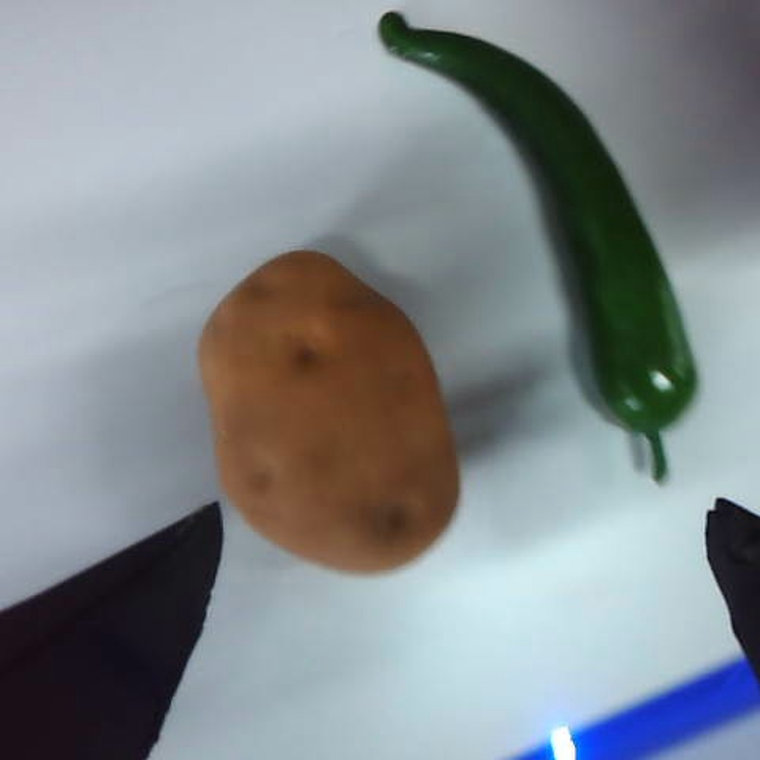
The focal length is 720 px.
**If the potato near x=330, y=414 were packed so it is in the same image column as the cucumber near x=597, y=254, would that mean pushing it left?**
no

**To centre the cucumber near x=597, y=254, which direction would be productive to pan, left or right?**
right

